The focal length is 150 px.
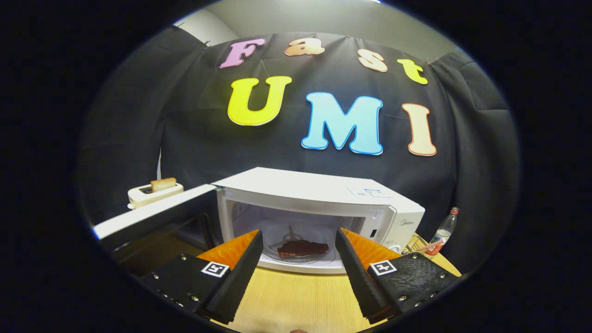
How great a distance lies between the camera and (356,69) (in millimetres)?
565

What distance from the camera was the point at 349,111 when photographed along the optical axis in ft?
1.934

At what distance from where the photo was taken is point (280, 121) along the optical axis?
633 millimetres

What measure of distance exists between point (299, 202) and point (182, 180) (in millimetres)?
757

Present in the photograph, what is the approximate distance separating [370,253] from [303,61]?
2.983 feet

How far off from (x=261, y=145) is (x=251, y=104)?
0.806 feet

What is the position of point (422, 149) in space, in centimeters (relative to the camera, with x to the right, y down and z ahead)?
(55.4, -11.9, 50.9)

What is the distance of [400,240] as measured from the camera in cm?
20.7

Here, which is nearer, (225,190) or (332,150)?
(225,190)

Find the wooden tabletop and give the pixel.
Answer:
[296, 300]

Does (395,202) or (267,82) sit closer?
(395,202)

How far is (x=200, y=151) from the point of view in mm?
633

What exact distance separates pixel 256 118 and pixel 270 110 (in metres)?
0.076

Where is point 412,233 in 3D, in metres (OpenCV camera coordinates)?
(0.210, 0.130, 0.202)

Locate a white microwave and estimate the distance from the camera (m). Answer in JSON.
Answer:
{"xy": [324, 194], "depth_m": 0.256}

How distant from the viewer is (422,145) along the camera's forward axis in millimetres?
509

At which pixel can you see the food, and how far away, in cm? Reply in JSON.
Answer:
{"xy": [303, 248], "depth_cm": 35.0}

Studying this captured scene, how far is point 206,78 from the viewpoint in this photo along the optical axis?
0.592 m

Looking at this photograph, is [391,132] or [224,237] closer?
[224,237]

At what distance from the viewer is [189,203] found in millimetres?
167
